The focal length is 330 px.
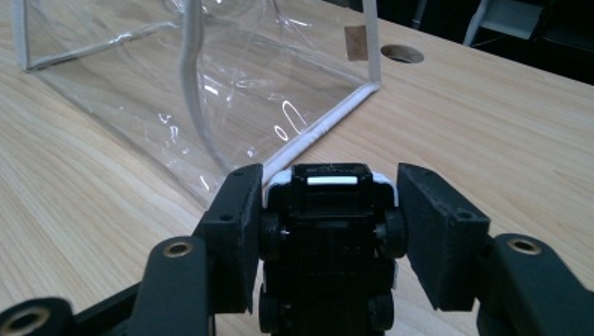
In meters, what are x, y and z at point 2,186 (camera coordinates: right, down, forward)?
(-0.172, 0.010, 0.192)

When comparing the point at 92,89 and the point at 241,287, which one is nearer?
the point at 241,287

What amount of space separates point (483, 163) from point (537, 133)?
0.256 feet

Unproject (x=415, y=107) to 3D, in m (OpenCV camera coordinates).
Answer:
(0.104, -0.053, 0.283)

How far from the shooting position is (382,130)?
0.26 metres

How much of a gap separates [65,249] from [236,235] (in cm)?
14.5

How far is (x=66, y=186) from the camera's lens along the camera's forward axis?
0.20m

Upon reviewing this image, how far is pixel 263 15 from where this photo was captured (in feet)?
1.33

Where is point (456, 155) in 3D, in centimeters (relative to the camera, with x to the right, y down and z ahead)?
(11.8, -0.9, 24.0)

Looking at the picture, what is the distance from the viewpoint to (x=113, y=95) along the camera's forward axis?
26.4cm

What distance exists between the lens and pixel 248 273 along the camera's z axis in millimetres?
76

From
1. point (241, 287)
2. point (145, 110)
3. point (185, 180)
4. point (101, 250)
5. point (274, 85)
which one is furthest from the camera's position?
point (274, 85)

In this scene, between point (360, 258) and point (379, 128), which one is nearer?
point (360, 258)

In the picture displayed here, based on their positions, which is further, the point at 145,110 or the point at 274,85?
the point at 274,85

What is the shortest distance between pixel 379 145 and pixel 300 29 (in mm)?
211

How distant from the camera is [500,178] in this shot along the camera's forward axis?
226mm

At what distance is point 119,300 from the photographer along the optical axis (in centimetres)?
6.3

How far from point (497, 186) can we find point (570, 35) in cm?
131.0

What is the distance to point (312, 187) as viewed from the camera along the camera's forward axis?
0.09 metres

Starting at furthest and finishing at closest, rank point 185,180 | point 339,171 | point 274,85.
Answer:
point 274,85 → point 185,180 → point 339,171

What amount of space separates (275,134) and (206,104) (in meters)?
0.07

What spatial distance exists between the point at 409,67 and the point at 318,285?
30.5 cm

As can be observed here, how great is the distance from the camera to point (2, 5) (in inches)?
14.78
